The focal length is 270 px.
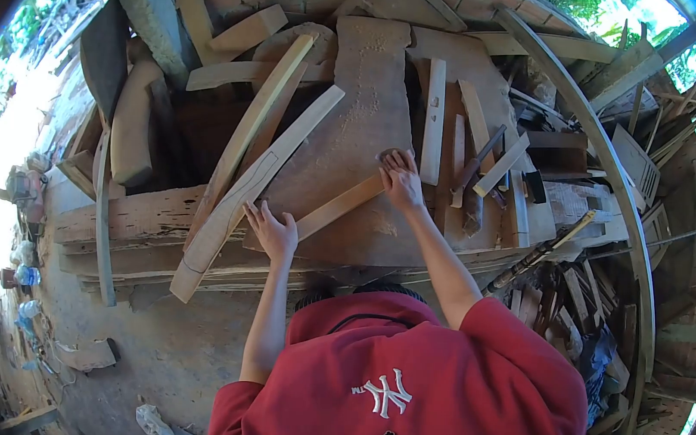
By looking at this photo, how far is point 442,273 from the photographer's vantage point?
1.466ft

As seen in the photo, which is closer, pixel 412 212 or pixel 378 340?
pixel 378 340

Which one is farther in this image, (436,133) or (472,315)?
(436,133)

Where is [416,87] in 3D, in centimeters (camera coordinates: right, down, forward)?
(20.9, -40.7, 73.1)

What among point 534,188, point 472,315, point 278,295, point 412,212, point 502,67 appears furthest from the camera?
point 502,67

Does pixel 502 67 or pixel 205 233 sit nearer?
pixel 205 233

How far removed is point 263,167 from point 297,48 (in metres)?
0.41

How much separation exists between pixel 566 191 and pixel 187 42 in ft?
5.04

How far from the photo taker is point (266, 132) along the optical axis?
2.235ft

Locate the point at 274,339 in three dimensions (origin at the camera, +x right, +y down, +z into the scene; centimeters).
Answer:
(-12.8, 20.8, 40.7)

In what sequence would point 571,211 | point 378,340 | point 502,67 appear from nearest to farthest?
point 378,340
point 571,211
point 502,67

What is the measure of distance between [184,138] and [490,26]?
1447mm

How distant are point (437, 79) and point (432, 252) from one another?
1.869ft

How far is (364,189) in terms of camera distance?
2.023 ft

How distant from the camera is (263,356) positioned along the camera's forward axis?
37.3 centimetres

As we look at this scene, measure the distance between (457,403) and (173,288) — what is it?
0.65 metres

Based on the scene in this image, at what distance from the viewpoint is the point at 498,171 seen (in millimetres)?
600

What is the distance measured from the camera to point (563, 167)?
1.21 meters

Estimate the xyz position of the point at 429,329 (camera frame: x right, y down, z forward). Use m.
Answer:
(0.095, 0.130, 0.279)

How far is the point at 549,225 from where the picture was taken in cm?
64.5

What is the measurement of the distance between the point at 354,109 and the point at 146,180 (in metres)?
0.81

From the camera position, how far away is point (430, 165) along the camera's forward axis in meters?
0.64

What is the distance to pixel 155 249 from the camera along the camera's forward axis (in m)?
0.70
